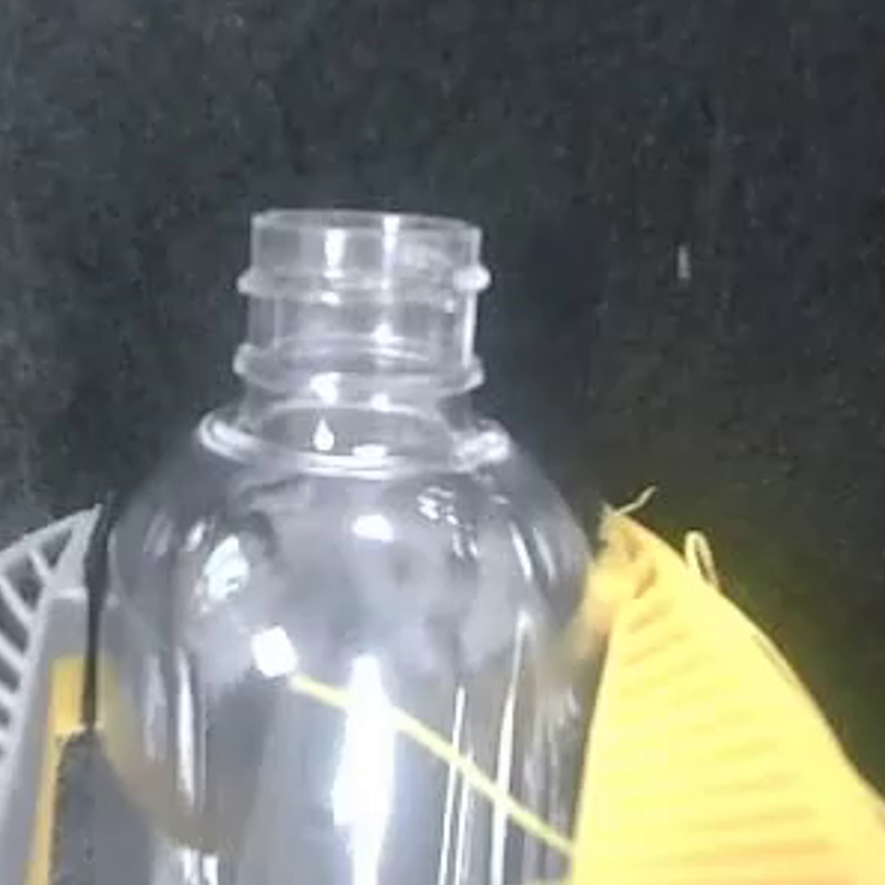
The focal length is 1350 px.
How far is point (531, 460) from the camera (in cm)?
13.2
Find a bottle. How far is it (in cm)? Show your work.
Location: (344, 594)
Edge pixels: (96, 652), (572, 661)
Span in pixels = sqrt((572 - 96)**2 + (661 - 652)**2) = 476 px
True span ~ 4.0 cm
Distance from the camera = focal length * true span / span in pixels = 1350 * 4.0 / 476 = 11.3 cm
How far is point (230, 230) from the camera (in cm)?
12.8
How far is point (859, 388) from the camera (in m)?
0.13
